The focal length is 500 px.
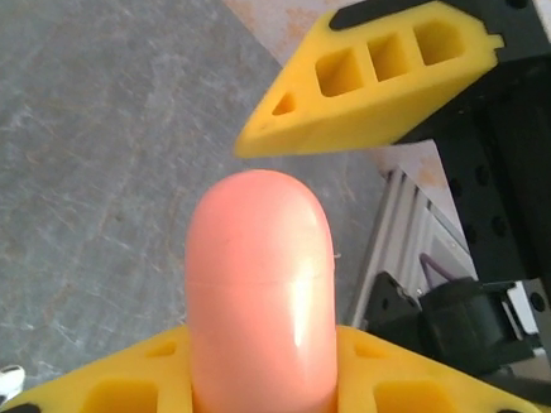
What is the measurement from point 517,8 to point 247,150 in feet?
0.25

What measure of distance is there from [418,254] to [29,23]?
52.2cm

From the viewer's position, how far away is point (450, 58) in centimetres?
11.9

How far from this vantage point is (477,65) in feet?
0.37

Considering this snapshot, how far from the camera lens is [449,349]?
0.42 m

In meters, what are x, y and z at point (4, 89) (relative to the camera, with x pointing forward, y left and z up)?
(0.356, 0.202, 0.087)

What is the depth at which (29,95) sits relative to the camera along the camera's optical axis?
0.37 meters

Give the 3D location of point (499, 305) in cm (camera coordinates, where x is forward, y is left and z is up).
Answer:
(40.9, -17.9, -7.8)

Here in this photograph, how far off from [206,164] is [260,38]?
0.993 ft

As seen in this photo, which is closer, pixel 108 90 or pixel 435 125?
pixel 435 125

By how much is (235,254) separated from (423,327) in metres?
0.43

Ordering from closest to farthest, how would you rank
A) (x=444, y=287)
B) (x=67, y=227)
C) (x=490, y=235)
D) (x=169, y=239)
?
(x=490, y=235) < (x=67, y=227) < (x=169, y=239) < (x=444, y=287)

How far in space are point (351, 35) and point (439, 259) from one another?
24.55 inches

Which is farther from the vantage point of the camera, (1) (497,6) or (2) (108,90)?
(2) (108,90)

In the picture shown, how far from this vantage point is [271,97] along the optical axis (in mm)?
117

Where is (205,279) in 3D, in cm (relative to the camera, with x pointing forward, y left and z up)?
(6.4, 0.9, -0.9)

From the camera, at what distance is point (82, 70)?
1.361 ft

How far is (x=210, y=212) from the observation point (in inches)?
2.59

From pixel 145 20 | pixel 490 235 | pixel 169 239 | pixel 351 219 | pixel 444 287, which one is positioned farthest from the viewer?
pixel 351 219

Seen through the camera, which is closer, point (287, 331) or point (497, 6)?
point (287, 331)

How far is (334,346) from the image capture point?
69 millimetres

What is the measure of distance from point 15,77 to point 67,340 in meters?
0.20

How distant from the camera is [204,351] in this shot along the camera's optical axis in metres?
0.07
